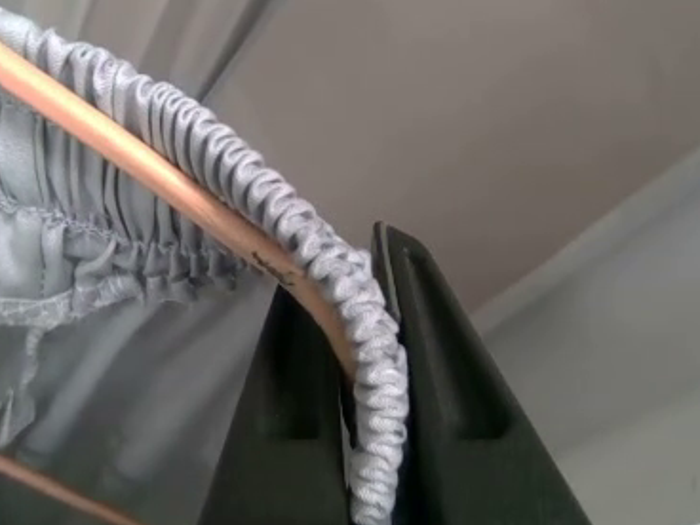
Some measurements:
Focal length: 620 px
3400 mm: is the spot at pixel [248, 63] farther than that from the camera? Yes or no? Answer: No.
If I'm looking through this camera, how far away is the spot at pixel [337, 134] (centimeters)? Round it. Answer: Around 125 cm.
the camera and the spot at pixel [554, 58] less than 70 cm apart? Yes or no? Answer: No.
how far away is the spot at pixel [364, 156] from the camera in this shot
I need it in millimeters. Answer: Approximately 1217 mm.
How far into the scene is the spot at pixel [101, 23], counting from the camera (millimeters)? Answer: Close to 1408 mm.
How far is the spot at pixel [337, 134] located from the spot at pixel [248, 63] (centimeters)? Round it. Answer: I get 30 cm.
